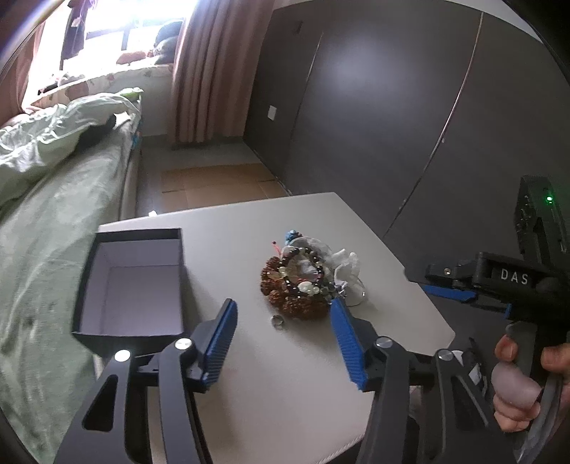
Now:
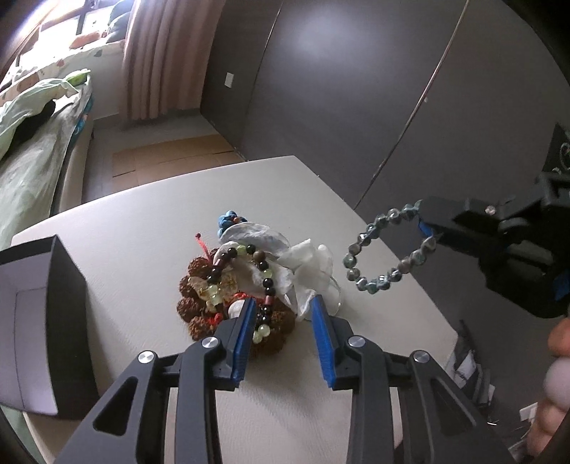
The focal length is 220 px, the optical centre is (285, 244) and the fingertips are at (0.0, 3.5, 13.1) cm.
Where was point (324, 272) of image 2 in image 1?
[353, 274]
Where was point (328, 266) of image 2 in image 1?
[357, 266]
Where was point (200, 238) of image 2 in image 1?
[275, 244]
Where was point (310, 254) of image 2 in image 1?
[345, 259]
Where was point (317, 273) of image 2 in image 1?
[349, 274]
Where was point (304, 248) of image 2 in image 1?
[341, 255]
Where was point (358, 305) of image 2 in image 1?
[376, 299]
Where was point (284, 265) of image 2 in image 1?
[328, 266]
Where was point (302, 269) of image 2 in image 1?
[339, 269]
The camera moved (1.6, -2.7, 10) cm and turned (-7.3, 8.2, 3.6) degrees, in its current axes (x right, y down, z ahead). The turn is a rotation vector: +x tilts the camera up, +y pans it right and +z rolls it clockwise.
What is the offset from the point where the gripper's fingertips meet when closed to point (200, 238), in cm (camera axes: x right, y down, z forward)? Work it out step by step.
Same point in image 1: (275, 244)
Lens distortion: too large to triangulate
Depth by eye ≈ 17.6 cm
Right of the camera ≈ -7.2 cm
Down from the camera ≈ -0.5 cm
Offset = (right, down, depth) − fingertips = (-7.2, -0.5, 17.6) − (0.0, 3.5, 13.1) = (-7.2, -4.0, 4.5) cm
If I closed now, would that point be between the fingertips? no
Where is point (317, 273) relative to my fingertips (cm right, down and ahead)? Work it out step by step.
Same point in image 1: (349, 274)
Lens distortion: small
Without the rotation = (349, 274) rotated by (7.3, -8.2, -3.6) degrees = (316, 242)
Shift in y = 242 − 273 = -31 px
Pixels from centre = 242 − 244 = -2 px
Depth = (focal length × move down − pixels from centre × move ahead) / shift = (220 × (-2.7) − (-2) × 10) / (-31) = (-594 − (-20)) / (-31) = -574 / (-31) = 18.5 cm
Right of the camera = (x − centre x) × depth / focal length = (317 − 285) × 18.5 / 220 = 2.7 cm
Down from the camera = (y − centre y) × depth / focal length = (273 − 244) × 18.5 / 220 = 2.4 cm
Offset = (right, down, depth) − fingertips = (2.7, 2.4, 18.5) − (0.0, 3.5, 13.1) = (2.7, -1.1, 5.4) cm
If I closed now, would that point be between the fingertips? no
